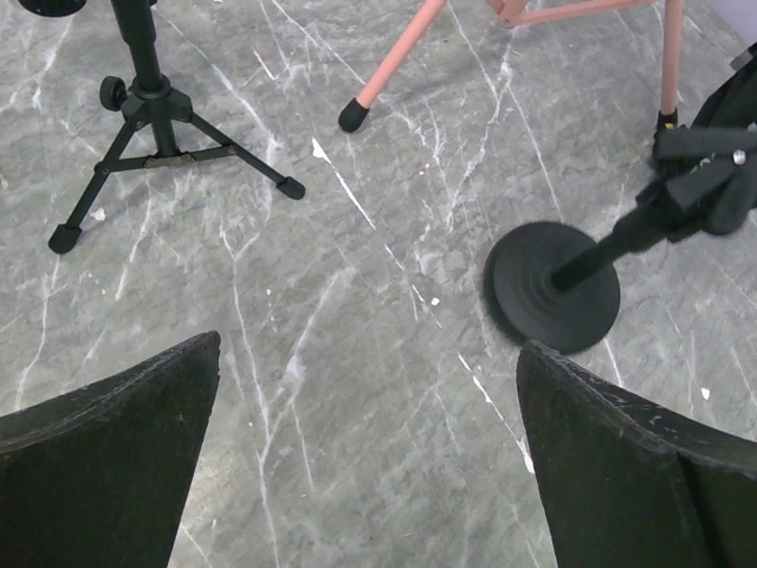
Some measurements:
Work out how far left or right the stand at column 150, row 103 is from the claw. Measure in m.
0.146 m left
Would the gripper still be short of the stand at column 150, row 103 after advancing 0.3 m in the direction it points?
No
